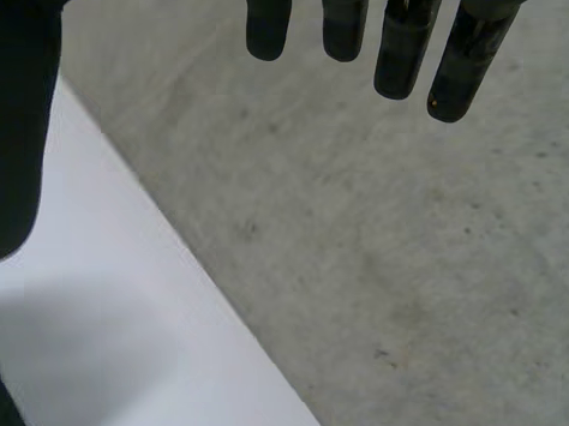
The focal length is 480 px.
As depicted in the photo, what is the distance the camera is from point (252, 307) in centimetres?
56.0

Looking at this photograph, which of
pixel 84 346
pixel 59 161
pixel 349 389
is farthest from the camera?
pixel 349 389

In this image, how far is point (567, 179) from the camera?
50.4 cm

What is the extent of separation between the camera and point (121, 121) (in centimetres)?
58.1

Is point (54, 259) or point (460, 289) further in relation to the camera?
point (460, 289)

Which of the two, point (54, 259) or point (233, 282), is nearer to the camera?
point (54, 259)

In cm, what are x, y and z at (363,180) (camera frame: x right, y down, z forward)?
(8.7, -3.6, 53.9)

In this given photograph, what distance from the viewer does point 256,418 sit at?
40.3 centimetres

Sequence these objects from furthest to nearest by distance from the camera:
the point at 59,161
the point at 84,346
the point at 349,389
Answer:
1. the point at 349,389
2. the point at 59,161
3. the point at 84,346

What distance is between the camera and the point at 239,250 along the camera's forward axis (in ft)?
1.841

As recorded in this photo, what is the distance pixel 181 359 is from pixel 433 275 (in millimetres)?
298

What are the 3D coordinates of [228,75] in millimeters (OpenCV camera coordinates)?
(-66, -163, 561)

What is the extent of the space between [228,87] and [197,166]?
3.97 inches

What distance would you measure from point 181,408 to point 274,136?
33.1cm

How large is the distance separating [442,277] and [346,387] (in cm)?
16.5

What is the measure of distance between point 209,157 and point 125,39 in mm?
185

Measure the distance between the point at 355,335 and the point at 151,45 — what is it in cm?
42.4

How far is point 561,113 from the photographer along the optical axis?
1.652 feet

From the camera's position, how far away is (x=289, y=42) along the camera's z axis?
548 millimetres

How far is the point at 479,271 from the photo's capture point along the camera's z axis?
1.707 ft

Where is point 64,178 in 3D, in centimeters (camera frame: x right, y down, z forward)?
(-19.3, -3.1, 40.2)

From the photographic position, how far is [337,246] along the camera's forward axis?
21.43 inches

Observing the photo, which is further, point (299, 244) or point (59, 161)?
point (299, 244)
